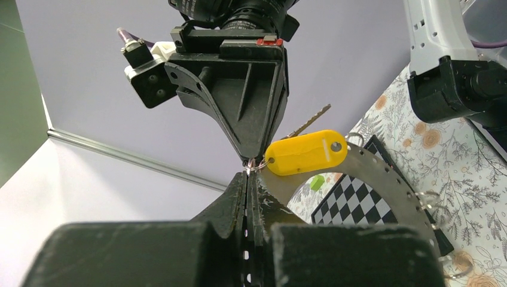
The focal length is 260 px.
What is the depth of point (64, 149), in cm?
92.1
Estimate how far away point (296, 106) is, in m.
0.773
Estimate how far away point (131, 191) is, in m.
0.904
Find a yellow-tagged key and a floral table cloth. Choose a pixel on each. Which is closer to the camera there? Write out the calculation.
Yellow-tagged key: at (312, 152), depth ≈ 14.8 cm
Floral table cloth: at (449, 164), depth ≈ 43.3 cm
Depths: 14.8 < 43.3
Closer: yellow-tagged key
